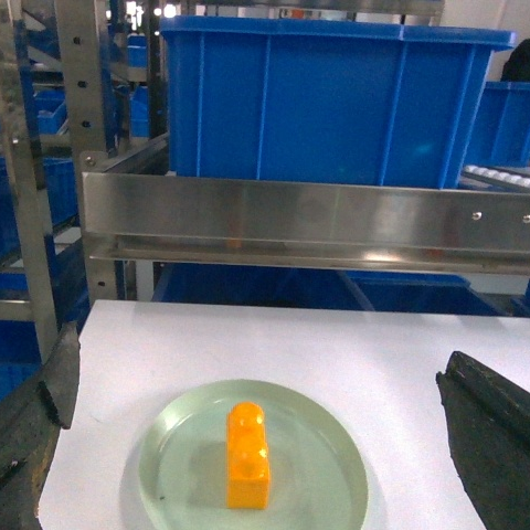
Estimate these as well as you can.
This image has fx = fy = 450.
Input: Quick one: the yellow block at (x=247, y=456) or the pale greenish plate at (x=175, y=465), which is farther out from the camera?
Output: the pale greenish plate
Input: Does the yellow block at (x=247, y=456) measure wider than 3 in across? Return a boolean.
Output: false
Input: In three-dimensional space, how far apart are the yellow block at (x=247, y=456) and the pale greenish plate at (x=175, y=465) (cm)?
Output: 8.0 cm
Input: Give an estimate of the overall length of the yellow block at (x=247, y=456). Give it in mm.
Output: 78 mm
